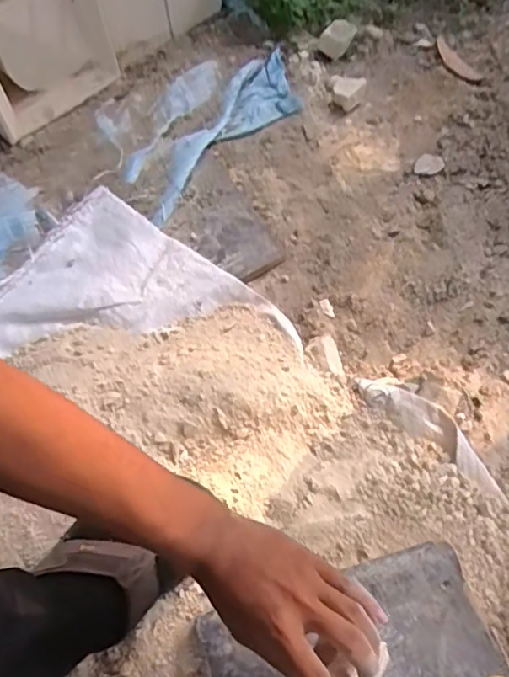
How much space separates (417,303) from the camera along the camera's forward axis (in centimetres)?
73.2

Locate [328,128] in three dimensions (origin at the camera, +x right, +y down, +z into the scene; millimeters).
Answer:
(109, -301, 920)

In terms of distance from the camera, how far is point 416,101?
94.2cm

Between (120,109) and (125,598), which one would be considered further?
(120,109)

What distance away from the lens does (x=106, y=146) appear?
0.891 metres

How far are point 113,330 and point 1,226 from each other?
0.231 m

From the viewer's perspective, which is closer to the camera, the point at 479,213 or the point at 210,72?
the point at 479,213

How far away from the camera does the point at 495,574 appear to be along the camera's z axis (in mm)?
509

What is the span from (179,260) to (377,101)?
42.3 centimetres

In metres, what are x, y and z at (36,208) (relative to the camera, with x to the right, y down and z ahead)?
(-0.296, -0.167, 0.816)

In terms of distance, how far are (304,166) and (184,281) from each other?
0.265 m

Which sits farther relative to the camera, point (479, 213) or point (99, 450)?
point (479, 213)

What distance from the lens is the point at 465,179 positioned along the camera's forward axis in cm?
83.0

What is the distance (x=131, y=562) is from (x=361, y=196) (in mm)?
589

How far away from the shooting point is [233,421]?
60.8cm

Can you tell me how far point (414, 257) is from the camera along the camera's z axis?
0.768m

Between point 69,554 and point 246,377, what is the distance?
26.5 centimetres

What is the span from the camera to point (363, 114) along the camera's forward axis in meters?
0.932

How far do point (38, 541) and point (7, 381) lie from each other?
31.0 cm

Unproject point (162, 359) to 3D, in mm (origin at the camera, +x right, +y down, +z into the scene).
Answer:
(-110, 30, 684)

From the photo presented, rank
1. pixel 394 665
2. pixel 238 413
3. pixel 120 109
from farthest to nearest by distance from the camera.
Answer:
pixel 120 109 > pixel 238 413 > pixel 394 665

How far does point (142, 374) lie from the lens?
0.660 meters

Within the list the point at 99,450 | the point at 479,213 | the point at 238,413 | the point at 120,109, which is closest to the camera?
the point at 99,450
